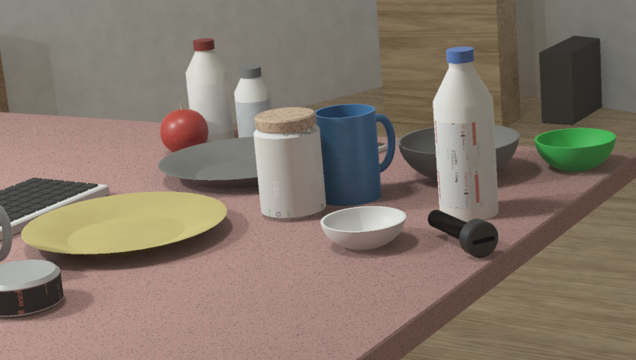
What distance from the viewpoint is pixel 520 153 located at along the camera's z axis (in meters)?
1.838

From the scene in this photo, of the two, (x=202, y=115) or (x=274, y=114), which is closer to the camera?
(x=274, y=114)

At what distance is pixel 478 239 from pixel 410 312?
0.547 ft

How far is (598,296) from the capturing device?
9.997ft

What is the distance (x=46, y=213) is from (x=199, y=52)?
1.395 feet

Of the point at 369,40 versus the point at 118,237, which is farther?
the point at 369,40

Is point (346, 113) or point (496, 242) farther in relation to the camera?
point (346, 113)

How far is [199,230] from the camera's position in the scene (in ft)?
5.163

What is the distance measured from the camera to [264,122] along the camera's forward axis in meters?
1.606

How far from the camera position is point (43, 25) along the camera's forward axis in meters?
4.425

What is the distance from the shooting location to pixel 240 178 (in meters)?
1.819

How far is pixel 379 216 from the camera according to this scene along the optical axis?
155.6 centimetres

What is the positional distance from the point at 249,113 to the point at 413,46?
2.724 meters

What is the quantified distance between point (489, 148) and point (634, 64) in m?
3.145

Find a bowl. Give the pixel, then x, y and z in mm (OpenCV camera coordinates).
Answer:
(364,221), at (51, 46, 1559)

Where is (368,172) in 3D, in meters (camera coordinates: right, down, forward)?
(0.060, -0.009, 1.668)

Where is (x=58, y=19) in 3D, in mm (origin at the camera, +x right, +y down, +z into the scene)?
(-816, -503, 4453)

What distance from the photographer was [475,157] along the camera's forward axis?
155.6 centimetres

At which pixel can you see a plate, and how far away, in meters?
(124,223), 1.663 meters
